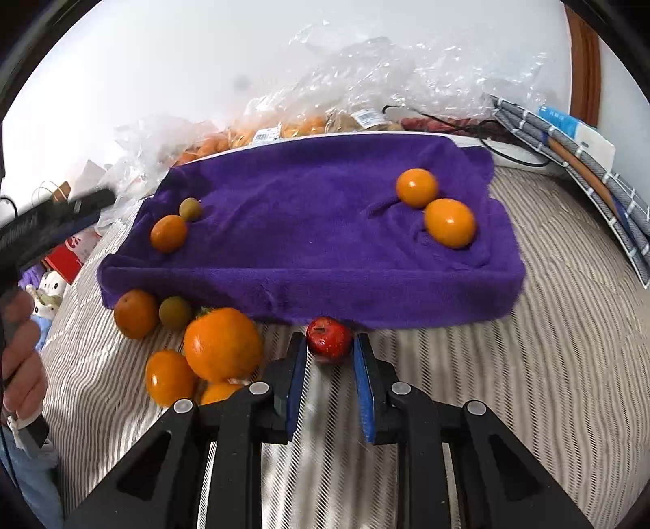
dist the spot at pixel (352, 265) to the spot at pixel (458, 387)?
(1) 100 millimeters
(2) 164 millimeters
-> (1) 100 millimeters
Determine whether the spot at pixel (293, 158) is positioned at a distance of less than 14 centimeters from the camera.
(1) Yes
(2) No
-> (2) No
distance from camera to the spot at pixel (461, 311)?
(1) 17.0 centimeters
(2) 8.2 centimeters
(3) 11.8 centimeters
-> (3) 11.8 centimeters
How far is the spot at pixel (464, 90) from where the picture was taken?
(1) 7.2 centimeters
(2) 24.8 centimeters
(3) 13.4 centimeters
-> (2) 24.8 centimeters
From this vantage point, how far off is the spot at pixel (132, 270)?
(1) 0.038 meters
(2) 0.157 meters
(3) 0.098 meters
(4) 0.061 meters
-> (2) 0.157 meters
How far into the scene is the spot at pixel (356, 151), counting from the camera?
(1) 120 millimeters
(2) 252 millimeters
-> (2) 252 millimeters
